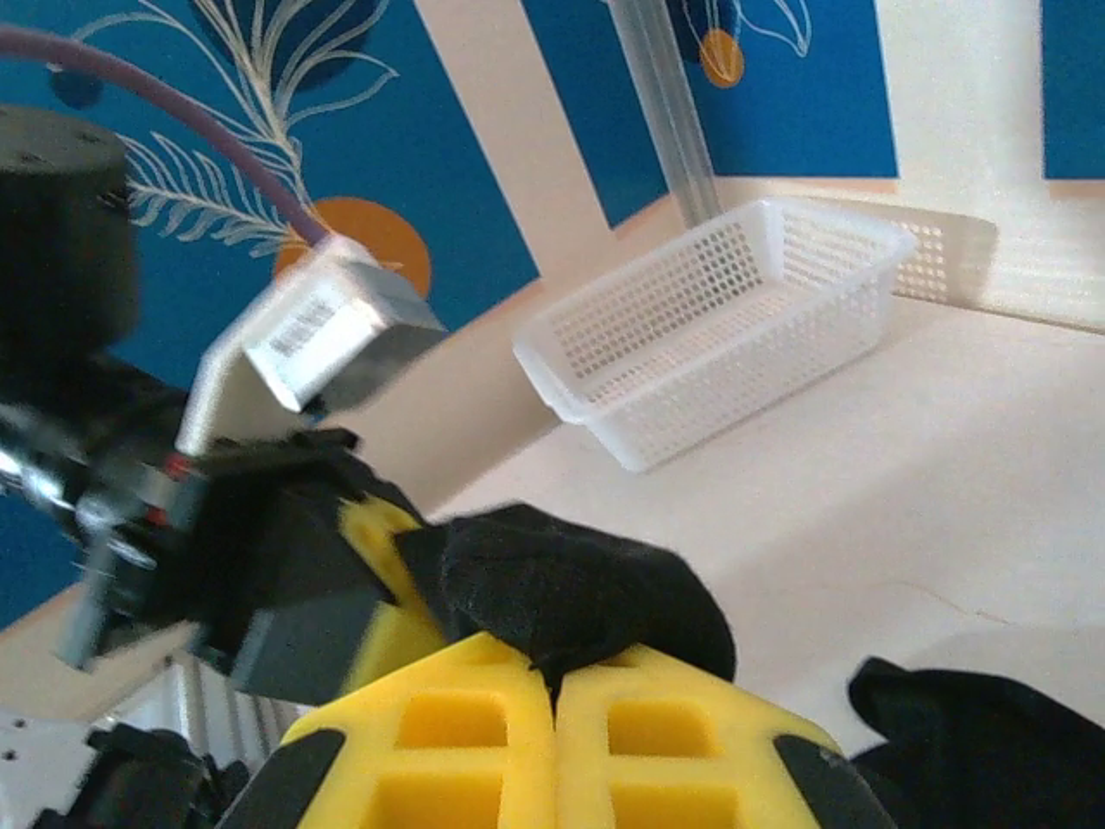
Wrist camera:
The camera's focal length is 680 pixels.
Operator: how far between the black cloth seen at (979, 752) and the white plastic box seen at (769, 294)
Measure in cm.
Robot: 56.2 cm.
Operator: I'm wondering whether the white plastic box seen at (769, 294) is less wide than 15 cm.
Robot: No.
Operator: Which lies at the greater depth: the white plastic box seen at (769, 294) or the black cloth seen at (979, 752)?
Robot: The white plastic box.
